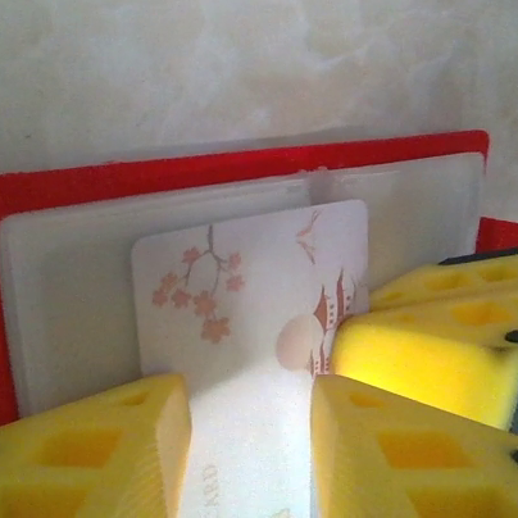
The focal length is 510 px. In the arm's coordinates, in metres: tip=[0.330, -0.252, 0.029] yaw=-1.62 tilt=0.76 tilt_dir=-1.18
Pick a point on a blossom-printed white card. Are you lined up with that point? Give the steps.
Blossom-printed white card: pixel (245, 299)
Going straight down, the gripper lands at: (226, 386)
Gap right in the picture ≈ 0.004 m
Gap up in the picture ≈ 0.017 m
Picture right, in the arm's axes = (cos(yaw), sin(yaw)) = (cos(-1.62), sin(-1.62)) = (-0.049, -0.999)
Picture up, in the arm's axes = (-sin(yaw), cos(yaw)) = (0.999, -0.049)
Move = gap right × picture right + gap up × picture up = 0.004 × (-0.049, -0.999) + 0.017 × (0.999, -0.049) = (0.017, -0.005) m
Target = tip + move = (0.330, -0.252) + (0.017, -0.005) = (0.347, -0.257) m
Distance to move = √(0.017² + (-0.005)²) = 0.018 m
Lined up (within 0.02 m)? 0.018 < 0.02, so yes
